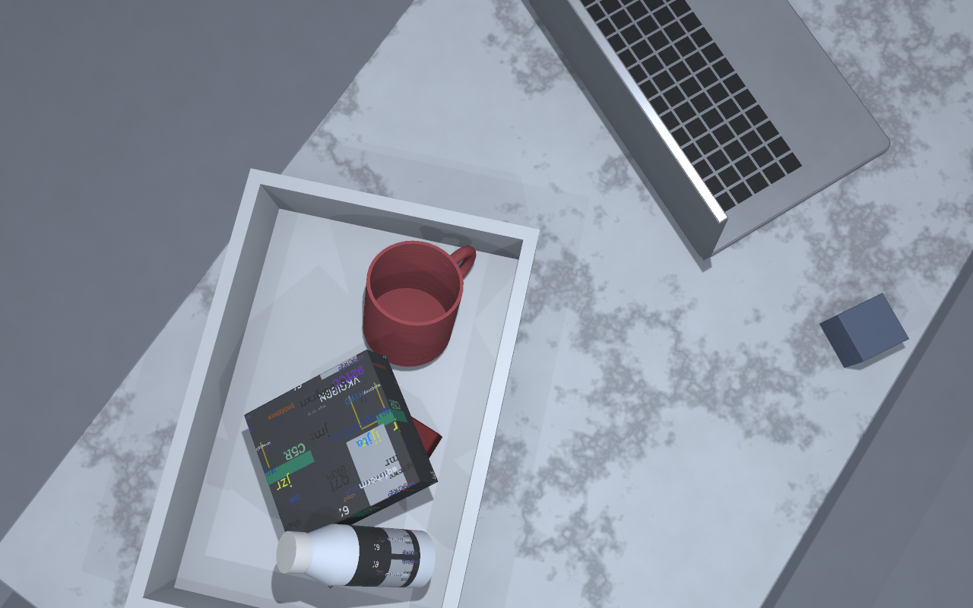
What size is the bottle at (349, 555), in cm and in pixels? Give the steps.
Real span ≈ 12.5 cm
Endpoints: (277, 551), (435, 561)
Apparent span = sqrt((435 - 277)^2 + (561 - 551)^2) = 158 px
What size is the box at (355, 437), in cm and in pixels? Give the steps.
Real span ≈ 12.5 cm
Endpoints: (265, 475), (410, 415)
Apparent span = sqrt((410 - 265)^2 + (475 - 415)^2) = 157 px
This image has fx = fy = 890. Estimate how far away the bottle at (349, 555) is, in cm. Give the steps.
Distance = focal length * real span / apparent span = 890 * 12.5 / 158 = 70.4 cm
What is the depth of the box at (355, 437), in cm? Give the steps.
Distance = focal length * real span / apparent span = 890 * 12.5 / 157 = 70.9 cm
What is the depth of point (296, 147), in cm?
174.2
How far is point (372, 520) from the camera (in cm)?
79.7
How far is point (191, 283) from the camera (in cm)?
168.9
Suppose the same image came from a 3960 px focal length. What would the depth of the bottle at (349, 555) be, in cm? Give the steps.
Distance = focal length * real span / apparent span = 3960 * 12.5 / 158 = 313.3 cm
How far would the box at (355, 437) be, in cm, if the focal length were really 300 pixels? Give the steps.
Distance = focal length * real span / apparent span = 300 * 12.5 / 157 = 23.9 cm
